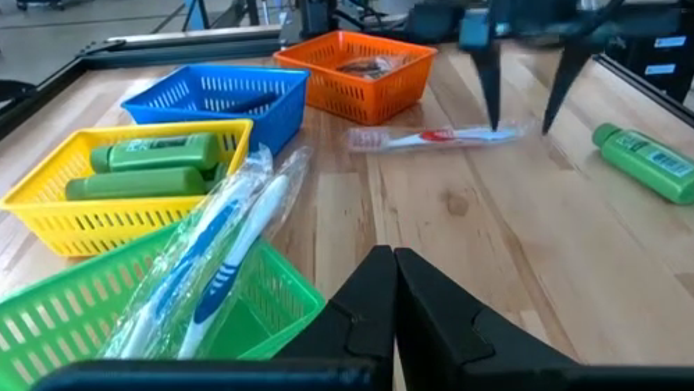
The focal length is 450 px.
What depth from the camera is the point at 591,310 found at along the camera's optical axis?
25.3cm

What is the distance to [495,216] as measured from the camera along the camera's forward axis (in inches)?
12.91

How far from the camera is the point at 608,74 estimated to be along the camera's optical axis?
529 mm

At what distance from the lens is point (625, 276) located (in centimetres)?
27.3

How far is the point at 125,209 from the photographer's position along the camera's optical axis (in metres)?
0.285

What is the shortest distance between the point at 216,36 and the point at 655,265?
66.3cm

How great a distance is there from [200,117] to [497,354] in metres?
0.363

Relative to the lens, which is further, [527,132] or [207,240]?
[527,132]

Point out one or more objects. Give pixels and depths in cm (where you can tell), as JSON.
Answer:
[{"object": "clear-wrapped toothbrush", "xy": [438, 137]}, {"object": "green basket", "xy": [35, 326], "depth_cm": 22.7}]

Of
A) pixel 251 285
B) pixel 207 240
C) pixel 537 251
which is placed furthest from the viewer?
pixel 537 251

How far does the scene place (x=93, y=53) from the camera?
2.251ft

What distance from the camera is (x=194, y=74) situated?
1.588ft

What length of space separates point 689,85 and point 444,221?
61.3cm

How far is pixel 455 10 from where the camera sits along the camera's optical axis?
1.130 ft

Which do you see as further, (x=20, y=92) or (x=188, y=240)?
(x=20, y=92)

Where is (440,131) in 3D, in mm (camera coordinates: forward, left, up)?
(434, -90, 61)

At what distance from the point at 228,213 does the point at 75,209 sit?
12.4 centimetres

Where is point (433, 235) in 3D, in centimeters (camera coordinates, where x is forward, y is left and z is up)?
(31.6, -6.0, -2.8)
